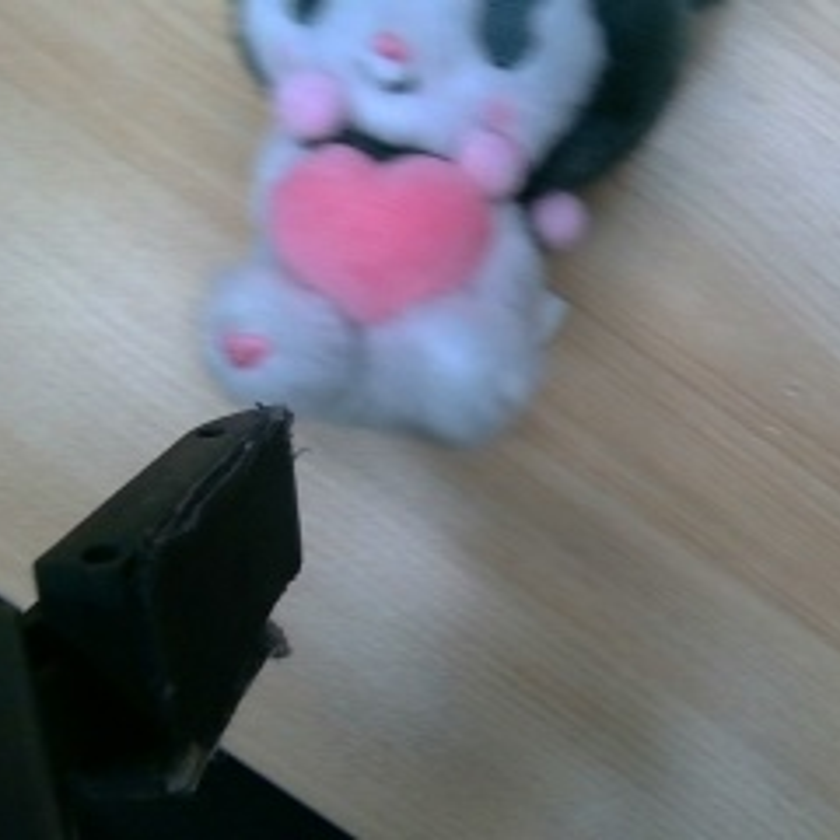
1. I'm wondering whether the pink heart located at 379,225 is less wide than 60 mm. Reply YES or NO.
YES
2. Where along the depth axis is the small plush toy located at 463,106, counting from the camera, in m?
0.110 m
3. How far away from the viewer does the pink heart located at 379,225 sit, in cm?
10.8 cm
